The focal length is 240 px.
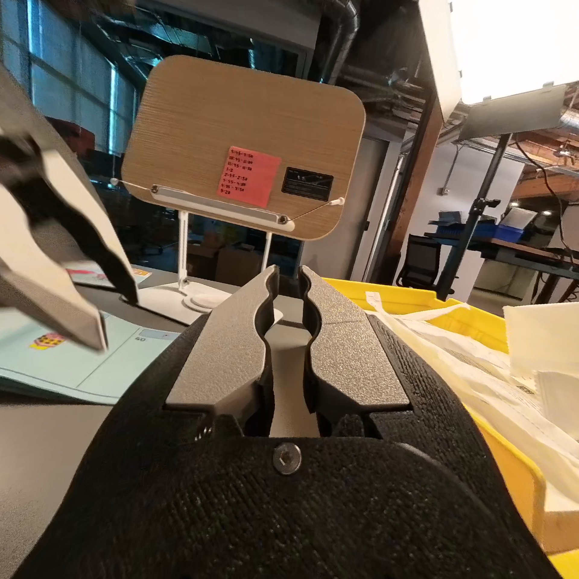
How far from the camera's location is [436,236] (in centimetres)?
222.5

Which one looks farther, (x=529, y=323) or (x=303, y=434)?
(x=529, y=323)

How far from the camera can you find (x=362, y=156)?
149.77 inches

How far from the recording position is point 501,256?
5.738 feet

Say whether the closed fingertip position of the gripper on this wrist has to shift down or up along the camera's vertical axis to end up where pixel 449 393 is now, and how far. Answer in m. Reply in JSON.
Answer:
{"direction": "down", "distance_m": 0.042}

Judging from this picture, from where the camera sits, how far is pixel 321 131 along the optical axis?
0.360 meters

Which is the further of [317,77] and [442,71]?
[317,77]

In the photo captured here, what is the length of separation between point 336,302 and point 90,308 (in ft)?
0.434

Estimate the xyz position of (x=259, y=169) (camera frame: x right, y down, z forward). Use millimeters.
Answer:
(-45, -179, 362)

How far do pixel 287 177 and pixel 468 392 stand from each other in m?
0.330

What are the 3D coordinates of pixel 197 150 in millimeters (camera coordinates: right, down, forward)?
(-139, -211, 368)

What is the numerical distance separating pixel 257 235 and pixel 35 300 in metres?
4.818

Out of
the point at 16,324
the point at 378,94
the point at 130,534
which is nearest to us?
the point at 130,534

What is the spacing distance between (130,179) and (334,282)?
344 millimetres

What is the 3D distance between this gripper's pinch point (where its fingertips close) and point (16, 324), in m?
0.271

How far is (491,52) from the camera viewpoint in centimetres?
48.2

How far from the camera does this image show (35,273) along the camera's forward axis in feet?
0.362

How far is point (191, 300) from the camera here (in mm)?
396

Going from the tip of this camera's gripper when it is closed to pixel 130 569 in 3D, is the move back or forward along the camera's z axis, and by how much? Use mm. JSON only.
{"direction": "back", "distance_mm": 116}

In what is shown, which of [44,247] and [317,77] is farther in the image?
[317,77]

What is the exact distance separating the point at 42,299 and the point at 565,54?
2.608ft

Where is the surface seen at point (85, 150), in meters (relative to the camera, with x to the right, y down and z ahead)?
(-2.708, -1.845, 3.220)

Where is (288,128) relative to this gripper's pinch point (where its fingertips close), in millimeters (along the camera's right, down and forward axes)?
(-1, -226, 210)

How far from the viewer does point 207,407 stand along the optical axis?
64mm

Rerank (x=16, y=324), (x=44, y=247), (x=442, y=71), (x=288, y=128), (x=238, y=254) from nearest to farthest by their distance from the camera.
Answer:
1. (x=44, y=247)
2. (x=16, y=324)
3. (x=288, y=128)
4. (x=442, y=71)
5. (x=238, y=254)

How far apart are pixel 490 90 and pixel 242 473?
81.5 centimetres

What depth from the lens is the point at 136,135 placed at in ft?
1.226
